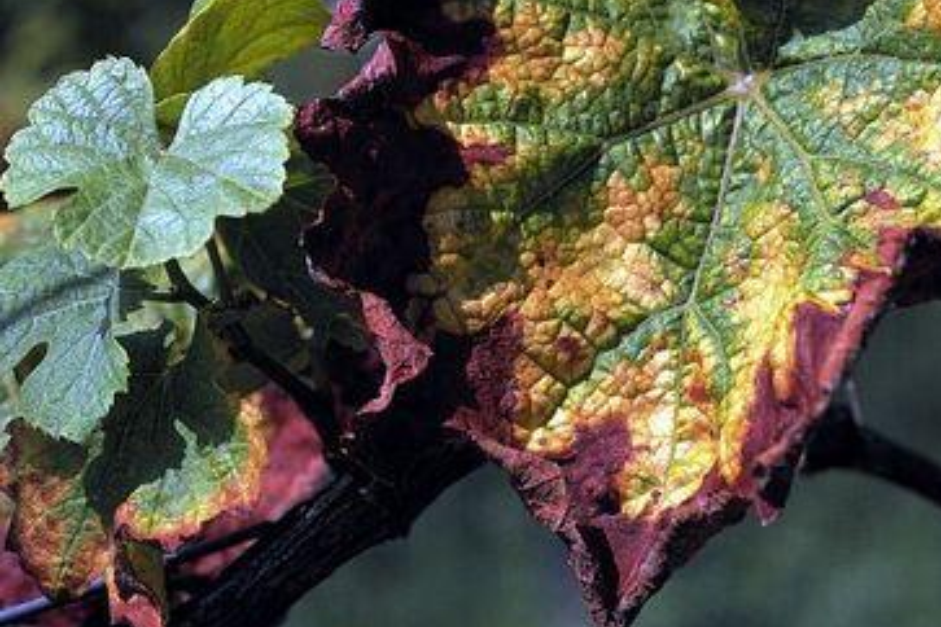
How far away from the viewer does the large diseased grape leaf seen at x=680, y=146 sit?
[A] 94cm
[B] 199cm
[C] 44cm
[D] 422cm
C
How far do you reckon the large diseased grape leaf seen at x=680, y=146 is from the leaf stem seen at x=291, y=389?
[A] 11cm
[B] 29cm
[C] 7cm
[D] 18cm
C
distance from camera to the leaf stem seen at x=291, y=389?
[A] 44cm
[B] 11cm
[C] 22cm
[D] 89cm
A
